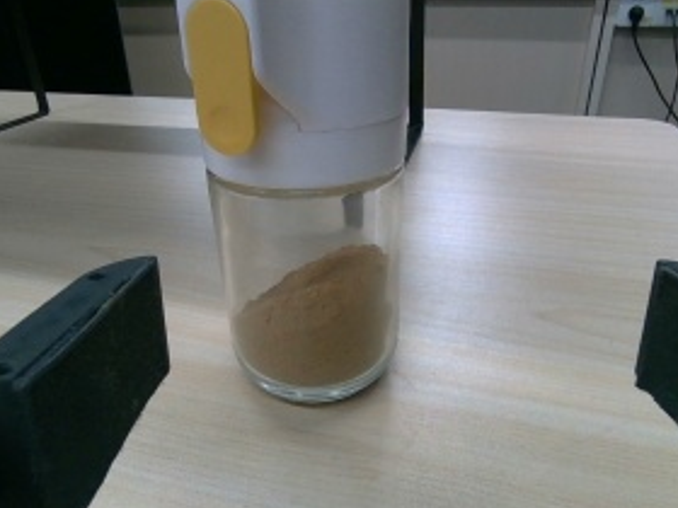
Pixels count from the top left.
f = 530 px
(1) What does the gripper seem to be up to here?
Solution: It looks like it's getting ready to grasp the container of powder, with its fingers open on either side.
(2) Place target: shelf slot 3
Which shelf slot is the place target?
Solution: The place target is shelf slot 3.
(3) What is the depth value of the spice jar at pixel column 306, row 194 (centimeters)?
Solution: 14.3
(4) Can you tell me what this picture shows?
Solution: A clear glass container of brown powder with a white top and a yellow tab stands on a pale wood-grain table, between two dark gripper fingers.
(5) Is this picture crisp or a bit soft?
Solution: It's a bit soft and grainy, though the main things in it are still easy to make out.
